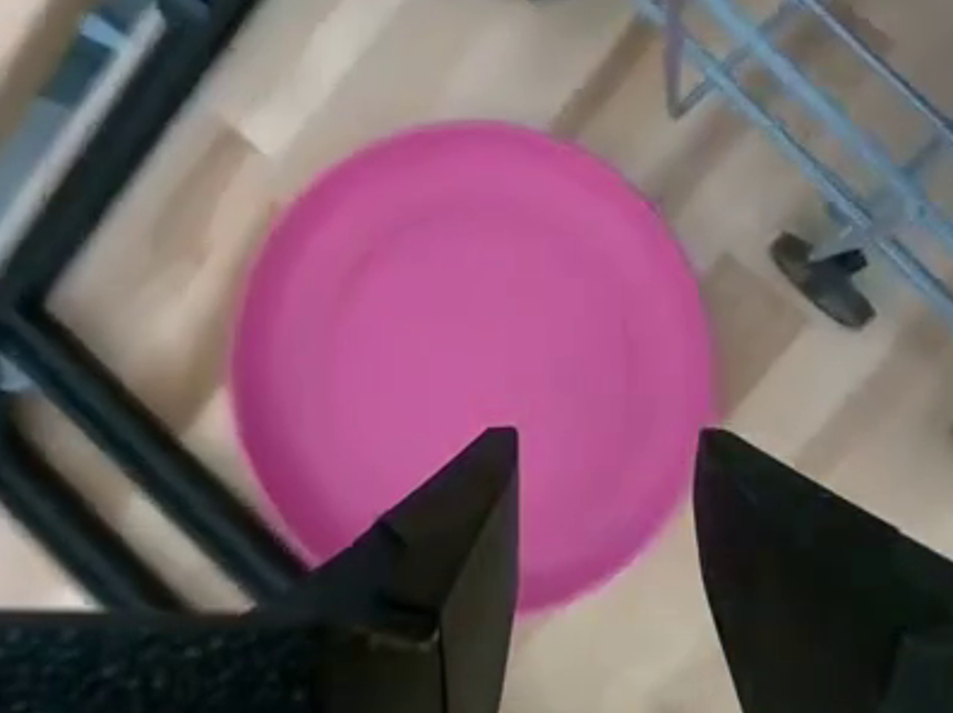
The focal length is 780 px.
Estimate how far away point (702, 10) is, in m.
0.307
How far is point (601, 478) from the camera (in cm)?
30.7
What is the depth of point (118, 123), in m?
0.344
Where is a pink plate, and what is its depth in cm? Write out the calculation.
Position in the image: (457, 306)
Edges: (238, 299), (711, 419)
Size in the image = √((711 − 238)² + (419 − 299)²) = 488 px
Actual size ≈ 20.0 cm
Depth = focal length × actual size ÷ size in the image = 780 × 20.0 ÷ 488 = 32.0 cm
